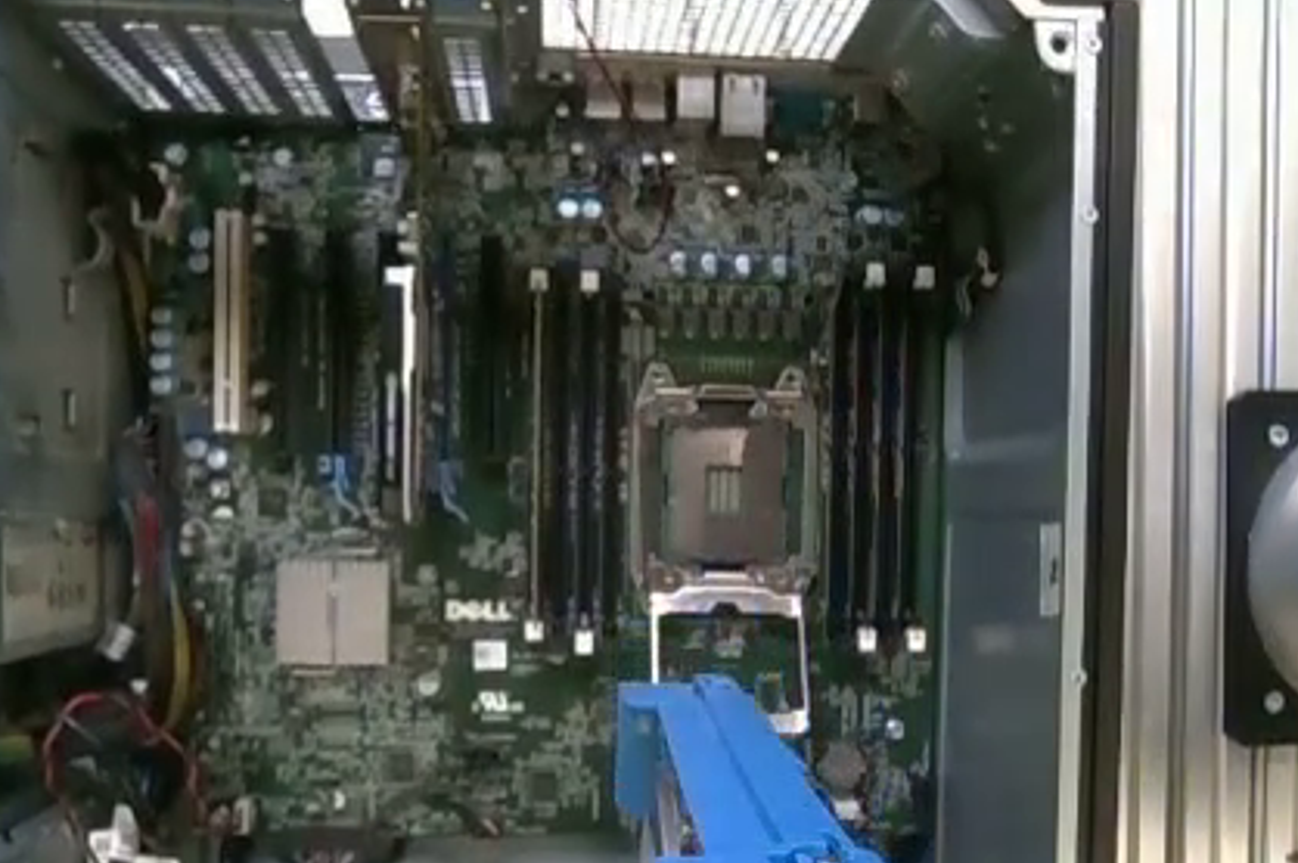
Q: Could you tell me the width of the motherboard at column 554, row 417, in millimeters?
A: 306 mm
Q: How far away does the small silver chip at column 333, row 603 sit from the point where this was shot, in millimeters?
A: 492 mm
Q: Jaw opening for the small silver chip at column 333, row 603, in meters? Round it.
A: 0.04 m
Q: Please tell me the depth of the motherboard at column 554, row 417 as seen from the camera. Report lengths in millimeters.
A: 498 mm
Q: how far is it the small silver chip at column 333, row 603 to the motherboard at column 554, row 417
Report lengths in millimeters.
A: 116 mm
